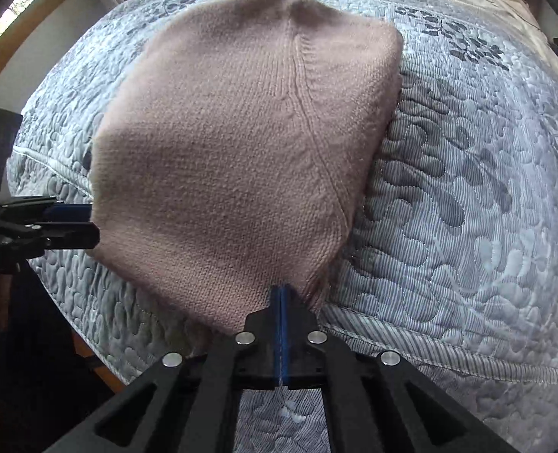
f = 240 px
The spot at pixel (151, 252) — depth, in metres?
0.135
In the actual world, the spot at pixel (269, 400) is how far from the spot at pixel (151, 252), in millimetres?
142
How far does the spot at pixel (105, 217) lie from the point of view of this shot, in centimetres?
13.7
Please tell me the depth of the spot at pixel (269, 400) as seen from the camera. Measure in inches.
5.9
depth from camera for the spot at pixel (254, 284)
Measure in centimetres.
13.1
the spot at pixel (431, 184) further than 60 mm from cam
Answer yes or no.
yes
